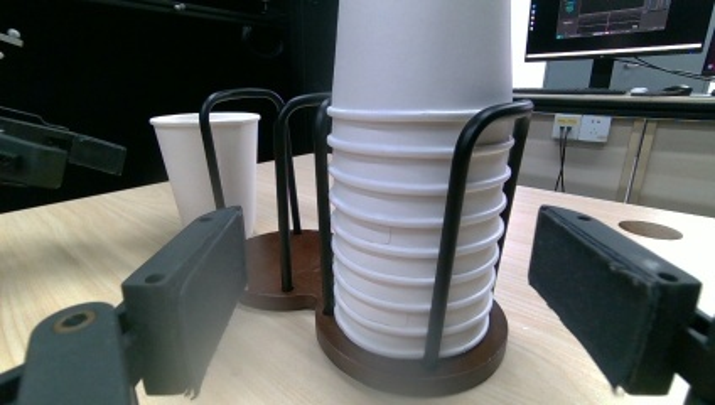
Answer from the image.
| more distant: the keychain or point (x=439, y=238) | Keychain not visible. |
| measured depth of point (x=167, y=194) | 465mm. |
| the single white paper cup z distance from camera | 280mm. |
